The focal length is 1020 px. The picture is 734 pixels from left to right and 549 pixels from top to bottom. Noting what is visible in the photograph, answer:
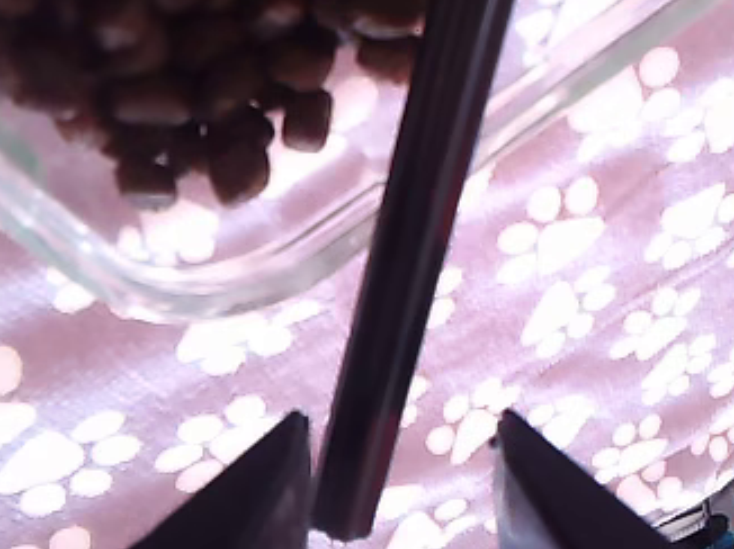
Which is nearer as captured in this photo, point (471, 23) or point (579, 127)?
point (471, 23)

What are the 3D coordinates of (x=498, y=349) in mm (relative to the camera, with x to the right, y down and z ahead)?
(38, 21, 290)

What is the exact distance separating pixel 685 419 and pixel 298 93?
0.968 ft

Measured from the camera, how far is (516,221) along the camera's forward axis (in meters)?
0.254

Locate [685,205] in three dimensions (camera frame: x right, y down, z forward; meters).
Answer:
(0.090, -0.019, 0.286)

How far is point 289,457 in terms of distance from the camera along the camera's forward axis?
114mm

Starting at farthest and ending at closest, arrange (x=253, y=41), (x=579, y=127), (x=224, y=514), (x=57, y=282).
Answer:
(x=579, y=127)
(x=57, y=282)
(x=253, y=41)
(x=224, y=514)

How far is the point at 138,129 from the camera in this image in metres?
0.125

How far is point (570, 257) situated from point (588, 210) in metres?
0.017

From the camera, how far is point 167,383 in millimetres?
233

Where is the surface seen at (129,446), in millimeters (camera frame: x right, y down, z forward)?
(-55, 40, 242)

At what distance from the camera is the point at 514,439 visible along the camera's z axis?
0.391 ft

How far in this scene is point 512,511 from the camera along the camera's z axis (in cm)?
11.6

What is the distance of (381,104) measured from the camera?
20.4cm

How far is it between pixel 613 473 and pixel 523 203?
0.563 feet

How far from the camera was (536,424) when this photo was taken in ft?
1.092

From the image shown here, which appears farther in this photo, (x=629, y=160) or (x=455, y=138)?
(x=629, y=160)

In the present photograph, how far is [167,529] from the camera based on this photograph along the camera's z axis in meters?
0.098

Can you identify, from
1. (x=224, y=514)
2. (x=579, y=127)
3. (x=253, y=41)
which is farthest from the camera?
(x=579, y=127)

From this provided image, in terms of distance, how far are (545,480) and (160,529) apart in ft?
0.131

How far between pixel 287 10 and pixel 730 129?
182mm
